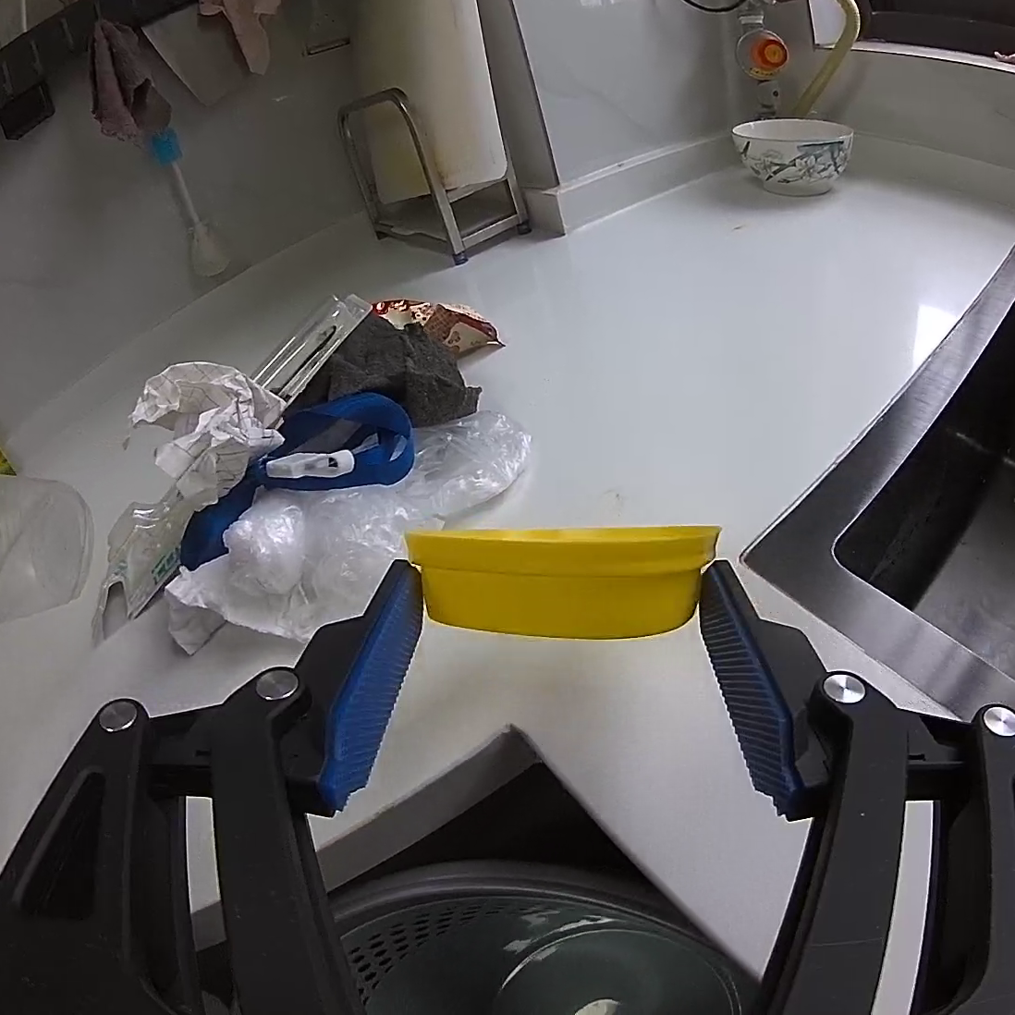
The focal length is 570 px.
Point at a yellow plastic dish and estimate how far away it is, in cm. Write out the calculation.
Location: (580, 582)
Opposite edges: (423, 586), (699, 581)
Size in pixels = √((699 − 423)² + (586 − 581)²) = 276 px
Physical size ≈ 5.5 cm
Depth = focal length × physical size ÷ size in pixels = 570 × 5.5 ÷ 276 = 11.4 cm
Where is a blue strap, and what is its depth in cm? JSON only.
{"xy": [369, 424], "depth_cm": 21.9}
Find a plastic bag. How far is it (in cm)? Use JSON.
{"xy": [307, 562], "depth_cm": 19.7}
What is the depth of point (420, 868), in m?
0.178
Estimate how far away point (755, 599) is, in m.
0.177
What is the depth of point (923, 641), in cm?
14.6
